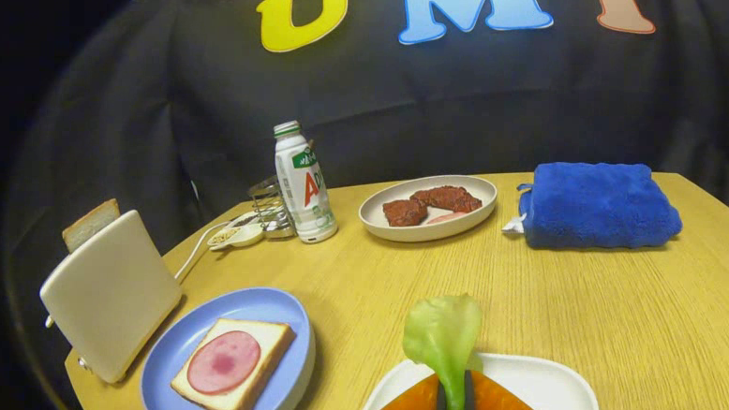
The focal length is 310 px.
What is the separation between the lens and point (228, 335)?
252mm

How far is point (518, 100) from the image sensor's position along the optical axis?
22.71 inches

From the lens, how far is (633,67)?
1.384 feet

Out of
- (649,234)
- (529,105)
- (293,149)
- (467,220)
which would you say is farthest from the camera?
(529,105)

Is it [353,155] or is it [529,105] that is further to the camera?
[353,155]

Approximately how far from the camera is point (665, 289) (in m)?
0.170

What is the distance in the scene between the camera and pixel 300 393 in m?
0.174

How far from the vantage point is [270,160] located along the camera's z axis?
0.893m

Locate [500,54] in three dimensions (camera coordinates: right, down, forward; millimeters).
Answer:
(259, -397, 556)

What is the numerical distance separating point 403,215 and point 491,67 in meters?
0.444

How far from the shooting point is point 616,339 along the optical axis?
14.8 centimetres

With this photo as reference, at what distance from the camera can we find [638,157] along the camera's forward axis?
1.615 ft

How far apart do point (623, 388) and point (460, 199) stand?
1.233 feet

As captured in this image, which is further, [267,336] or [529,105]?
[529,105]

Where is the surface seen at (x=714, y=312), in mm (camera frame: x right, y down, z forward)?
(295, 93, 114)

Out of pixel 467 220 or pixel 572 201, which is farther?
pixel 467 220

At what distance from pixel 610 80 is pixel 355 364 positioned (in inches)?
29.65

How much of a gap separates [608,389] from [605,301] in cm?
10.4

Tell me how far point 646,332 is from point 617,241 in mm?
140

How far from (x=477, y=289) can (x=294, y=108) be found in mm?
737

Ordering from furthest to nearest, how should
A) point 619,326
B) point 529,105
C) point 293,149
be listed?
1. point 529,105
2. point 293,149
3. point 619,326

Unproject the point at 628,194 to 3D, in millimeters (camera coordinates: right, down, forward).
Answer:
(285, -29, 249)

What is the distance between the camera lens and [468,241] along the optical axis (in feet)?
1.174
